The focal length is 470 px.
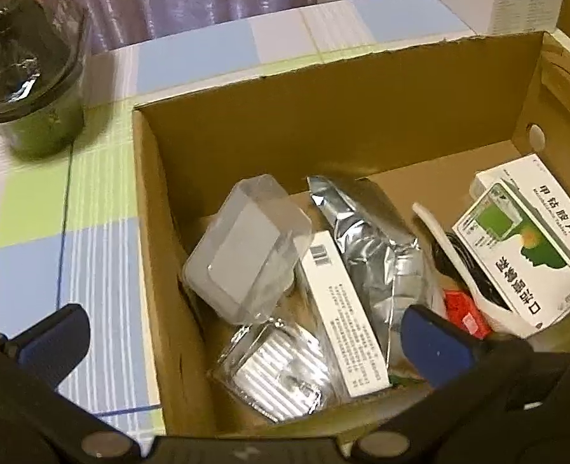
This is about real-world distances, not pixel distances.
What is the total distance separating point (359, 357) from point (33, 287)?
0.872 ft

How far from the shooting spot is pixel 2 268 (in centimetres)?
36.8

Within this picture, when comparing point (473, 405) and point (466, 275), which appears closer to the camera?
point (473, 405)

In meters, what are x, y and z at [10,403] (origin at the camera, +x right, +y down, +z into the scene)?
(-0.047, 0.030, 0.069)

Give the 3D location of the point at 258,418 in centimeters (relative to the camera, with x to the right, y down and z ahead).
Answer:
(-1.6, 11.9, 29.0)

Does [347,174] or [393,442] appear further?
[347,174]

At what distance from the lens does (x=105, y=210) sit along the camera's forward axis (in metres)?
0.403

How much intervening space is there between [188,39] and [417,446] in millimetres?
567

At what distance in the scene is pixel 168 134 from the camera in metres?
0.312

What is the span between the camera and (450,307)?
1.032ft

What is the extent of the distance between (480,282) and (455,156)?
128mm

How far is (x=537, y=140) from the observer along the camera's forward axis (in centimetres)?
38.4

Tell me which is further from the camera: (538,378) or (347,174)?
(347,174)

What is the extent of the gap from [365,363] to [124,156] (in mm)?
303

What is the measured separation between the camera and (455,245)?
0.347 m

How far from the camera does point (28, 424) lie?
66mm

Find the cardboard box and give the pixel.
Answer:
[339,88]

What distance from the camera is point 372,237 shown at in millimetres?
319
